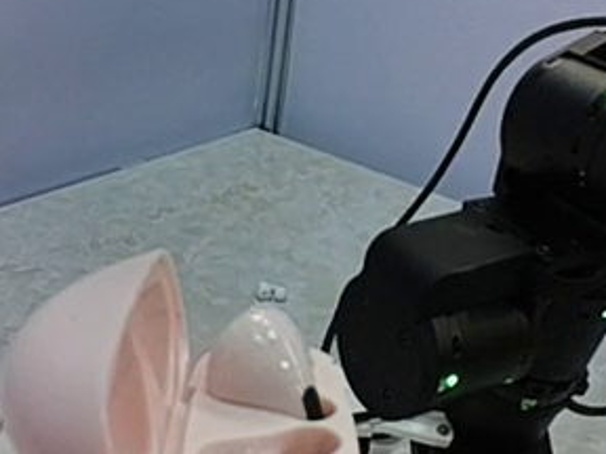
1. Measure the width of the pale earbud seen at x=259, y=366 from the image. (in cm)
1.3 cm
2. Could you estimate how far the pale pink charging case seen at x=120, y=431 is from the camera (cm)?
6.7 cm
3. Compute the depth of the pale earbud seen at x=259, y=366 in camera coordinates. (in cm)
8.3 cm
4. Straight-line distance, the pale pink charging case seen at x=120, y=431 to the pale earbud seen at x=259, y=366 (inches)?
0.8 in
